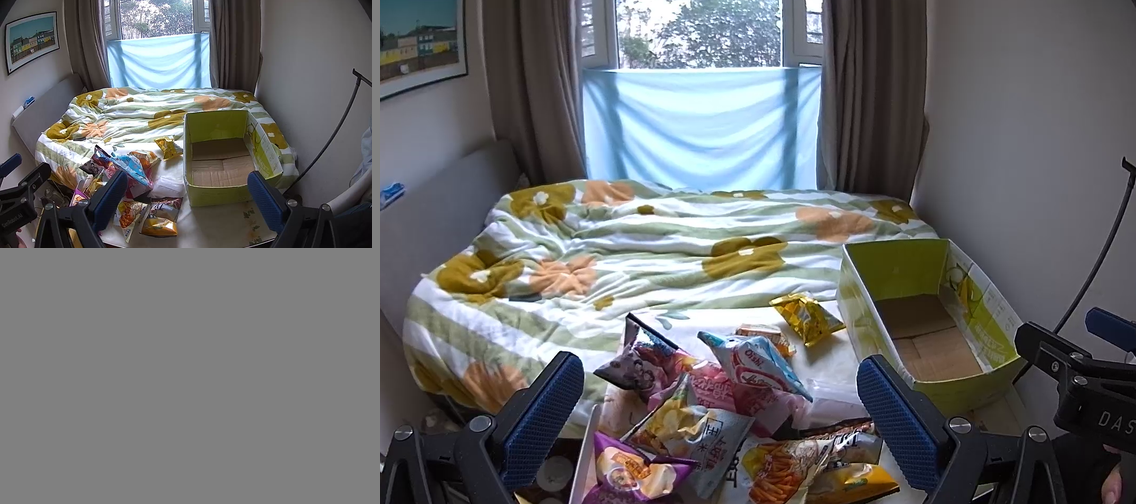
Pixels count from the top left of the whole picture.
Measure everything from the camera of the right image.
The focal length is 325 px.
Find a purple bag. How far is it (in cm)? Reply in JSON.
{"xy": [633, 494], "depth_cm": 25.3}
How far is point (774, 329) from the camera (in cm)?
57.6
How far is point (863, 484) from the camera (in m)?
0.27
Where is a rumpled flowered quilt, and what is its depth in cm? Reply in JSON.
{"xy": [644, 252], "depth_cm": 113.4}
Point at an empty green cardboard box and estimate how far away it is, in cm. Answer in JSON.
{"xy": [928, 321], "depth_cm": 56.0}
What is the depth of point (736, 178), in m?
1.65
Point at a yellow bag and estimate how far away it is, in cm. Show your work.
Position in the image: (807, 318)
Endpoints: (790, 328), (819, 304)
Apparent size = sqrt((819 - 790)^2 + (328 - 304)^2) = 38 px
Physical size: about 6.6 cm
Distance from the camera = focal length * physical size / apparent size = 325 * 6.6 / 38 = 56.4 cm
